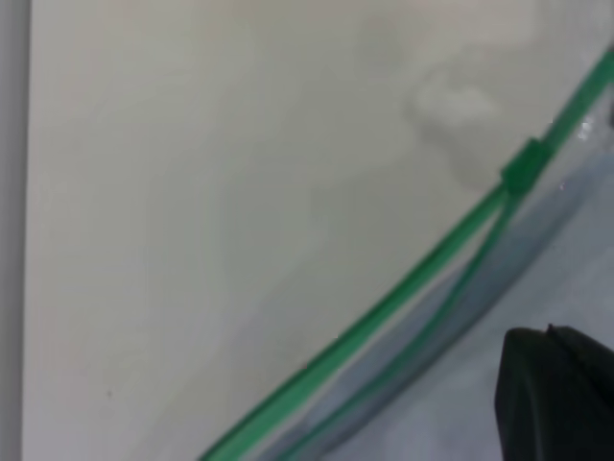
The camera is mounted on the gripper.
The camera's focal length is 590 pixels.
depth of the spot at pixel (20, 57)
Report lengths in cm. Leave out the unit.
38.0

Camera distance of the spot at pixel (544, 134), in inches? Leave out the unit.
10.2

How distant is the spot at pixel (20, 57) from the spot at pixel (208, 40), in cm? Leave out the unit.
13.7

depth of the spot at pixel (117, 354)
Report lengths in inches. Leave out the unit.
11.7

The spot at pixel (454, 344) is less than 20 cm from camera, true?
no

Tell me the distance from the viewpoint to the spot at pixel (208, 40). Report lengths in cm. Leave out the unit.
33.3

